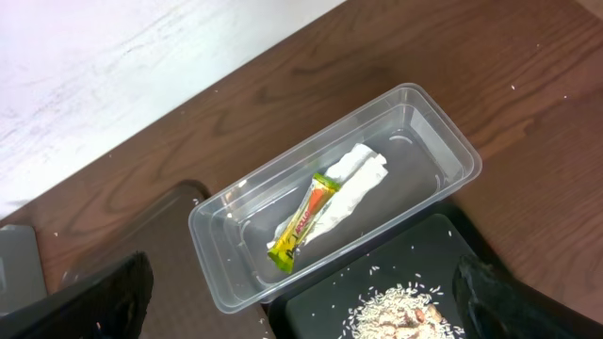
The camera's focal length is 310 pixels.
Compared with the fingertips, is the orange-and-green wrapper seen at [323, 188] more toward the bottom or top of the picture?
The orange-and-green wrapper seen at [323, 188] is closer to the top edge than the fingertips.
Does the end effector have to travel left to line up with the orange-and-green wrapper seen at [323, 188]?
No
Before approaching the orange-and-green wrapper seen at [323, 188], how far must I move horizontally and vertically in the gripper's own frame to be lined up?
Move 3.2cm to the right and 13.1cm down.
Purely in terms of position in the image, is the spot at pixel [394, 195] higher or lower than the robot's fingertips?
In the image, the spot at pixel [394, 195] appears higher than the robot's fingertips.
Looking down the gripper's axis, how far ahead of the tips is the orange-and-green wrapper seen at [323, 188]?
30.2cm more.
